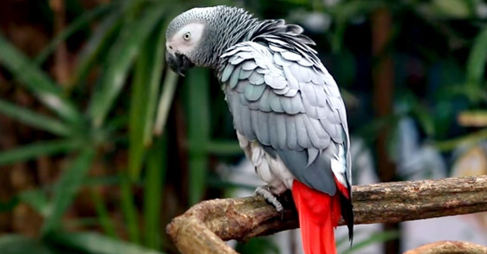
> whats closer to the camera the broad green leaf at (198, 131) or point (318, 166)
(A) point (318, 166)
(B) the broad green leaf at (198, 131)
(A)
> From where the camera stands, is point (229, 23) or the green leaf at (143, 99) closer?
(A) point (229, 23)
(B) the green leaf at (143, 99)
(A)
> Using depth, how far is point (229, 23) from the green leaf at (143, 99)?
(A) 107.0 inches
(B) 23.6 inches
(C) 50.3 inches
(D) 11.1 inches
(D)
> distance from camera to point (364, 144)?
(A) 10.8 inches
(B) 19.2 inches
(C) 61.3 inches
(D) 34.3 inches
(C)
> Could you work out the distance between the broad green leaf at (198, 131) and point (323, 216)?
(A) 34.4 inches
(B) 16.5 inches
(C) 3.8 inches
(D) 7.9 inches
(B)
